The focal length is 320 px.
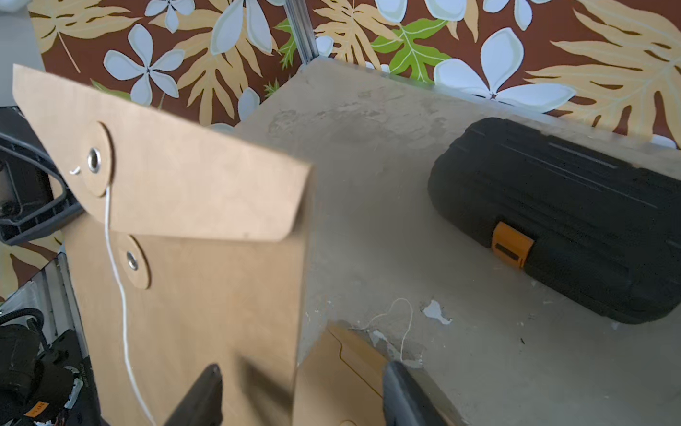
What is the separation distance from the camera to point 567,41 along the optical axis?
1.541 ft

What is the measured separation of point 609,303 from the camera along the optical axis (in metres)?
0.339

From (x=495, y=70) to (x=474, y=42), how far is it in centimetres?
5.6

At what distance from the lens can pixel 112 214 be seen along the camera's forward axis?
0.110 meters

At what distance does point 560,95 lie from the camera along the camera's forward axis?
0.527 metres

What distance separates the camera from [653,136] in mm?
486

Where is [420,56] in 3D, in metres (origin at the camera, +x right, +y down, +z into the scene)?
(0.154, -0.287, 0.647)

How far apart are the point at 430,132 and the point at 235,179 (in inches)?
21.55

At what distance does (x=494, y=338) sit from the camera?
378 millimetres

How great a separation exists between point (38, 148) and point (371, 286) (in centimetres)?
37.4

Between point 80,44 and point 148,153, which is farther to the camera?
point 80,44

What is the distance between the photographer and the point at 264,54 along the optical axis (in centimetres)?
77.7

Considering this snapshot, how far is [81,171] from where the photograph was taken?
0.114 metres

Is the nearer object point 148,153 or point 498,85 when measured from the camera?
point 148,153

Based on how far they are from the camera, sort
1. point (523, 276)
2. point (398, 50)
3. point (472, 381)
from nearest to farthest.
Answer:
1. point (472, 381)
2. point (523, 276)
3. point (398, 50)

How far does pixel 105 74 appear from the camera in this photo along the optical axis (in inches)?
21.47

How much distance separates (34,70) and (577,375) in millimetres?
468

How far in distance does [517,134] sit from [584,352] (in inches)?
9.25

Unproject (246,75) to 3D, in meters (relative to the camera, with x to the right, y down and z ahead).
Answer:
(-0.236, -0.319, 0.763)

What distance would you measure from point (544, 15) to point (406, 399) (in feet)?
1.802

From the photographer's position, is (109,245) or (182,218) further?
(109,245)

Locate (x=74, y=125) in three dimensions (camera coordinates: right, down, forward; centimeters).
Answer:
(-10.2, -3.1, 11.0)

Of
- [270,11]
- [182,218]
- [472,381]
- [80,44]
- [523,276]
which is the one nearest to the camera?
[182,218]
